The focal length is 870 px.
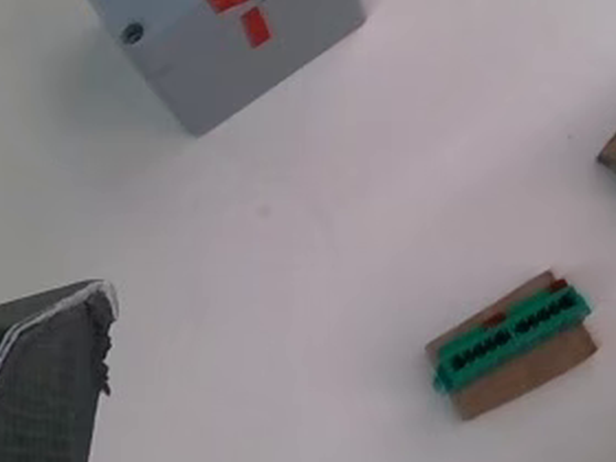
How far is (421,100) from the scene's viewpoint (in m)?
0.29

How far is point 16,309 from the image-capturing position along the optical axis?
8.8 centimetres

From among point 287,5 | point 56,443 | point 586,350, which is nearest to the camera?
point 56,443

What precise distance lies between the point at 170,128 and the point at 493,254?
12.3 centimetres

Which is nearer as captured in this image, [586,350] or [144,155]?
[586,350]

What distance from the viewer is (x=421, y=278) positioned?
261mm

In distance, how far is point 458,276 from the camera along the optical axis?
25.8 centimetres

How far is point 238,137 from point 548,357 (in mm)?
132

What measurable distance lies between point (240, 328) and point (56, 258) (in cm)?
7.5

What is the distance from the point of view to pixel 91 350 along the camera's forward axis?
0.10 m

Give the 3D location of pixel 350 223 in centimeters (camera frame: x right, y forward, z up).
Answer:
(1.4, 27.5, 0.2)

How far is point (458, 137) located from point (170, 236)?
0.10 metres

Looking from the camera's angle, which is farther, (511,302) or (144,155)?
(144,155)

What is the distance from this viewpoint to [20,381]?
0.08 meters

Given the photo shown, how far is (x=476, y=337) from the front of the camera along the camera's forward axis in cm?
23.4

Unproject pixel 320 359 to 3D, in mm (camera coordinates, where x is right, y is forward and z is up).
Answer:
(4, 259, -39)

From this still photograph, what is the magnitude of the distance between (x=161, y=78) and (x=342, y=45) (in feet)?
0.23

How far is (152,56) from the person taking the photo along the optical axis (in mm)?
256

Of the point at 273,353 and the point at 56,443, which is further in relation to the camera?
the point at 273,353

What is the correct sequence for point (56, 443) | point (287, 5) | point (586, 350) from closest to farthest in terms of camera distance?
point (56, 443)
point (586, 350)
point (287, 5)

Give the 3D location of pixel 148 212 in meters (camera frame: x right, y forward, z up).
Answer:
(-0.054, 0.297, 0.006)

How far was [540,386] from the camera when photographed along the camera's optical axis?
0.23 meters
